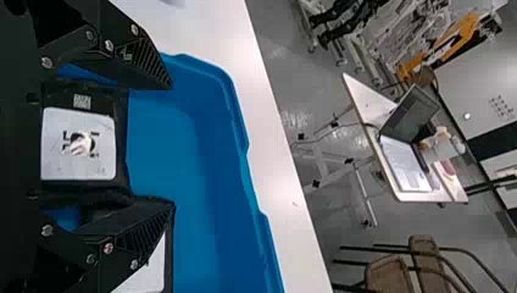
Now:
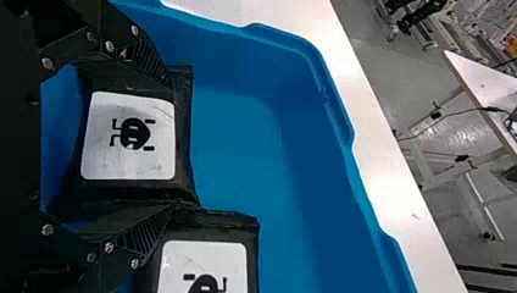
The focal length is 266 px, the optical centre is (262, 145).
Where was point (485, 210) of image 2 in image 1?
[367, 203]
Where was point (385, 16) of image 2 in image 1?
[308, 29]
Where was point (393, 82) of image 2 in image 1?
[309, 90]
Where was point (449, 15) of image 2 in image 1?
[358, 37]
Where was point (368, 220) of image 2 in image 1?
[251, 204]
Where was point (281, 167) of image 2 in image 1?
[195, 165]
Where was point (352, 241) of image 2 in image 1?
[240, 218]
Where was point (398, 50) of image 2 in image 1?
[316, 62]
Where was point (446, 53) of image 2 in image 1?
[344, 76]
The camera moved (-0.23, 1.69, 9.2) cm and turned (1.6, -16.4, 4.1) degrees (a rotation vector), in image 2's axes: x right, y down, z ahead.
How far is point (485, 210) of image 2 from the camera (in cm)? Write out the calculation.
Match in image 1: (367, 203)
Lens distortion: small
Corrected for the turn = (367, 203) rotated by (-1.6, 16.4, -4.1) degrees = (476, 210)
Parallax in x = 476 - 485 = -9 px, too small to triangulate
Depth by eye ~ 168.6 cm
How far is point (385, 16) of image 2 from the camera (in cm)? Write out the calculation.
Match in image 1: (308, 29)
Lens distortion: small
Corrected for the turn = (308, 29) rotated by (-1.6, 16.4, -4.1) degrees = (382, 21)
Parallax in y = 21 - 16 = 5 px, too small to triangulate
Depth by eye ~ 278.6 cm
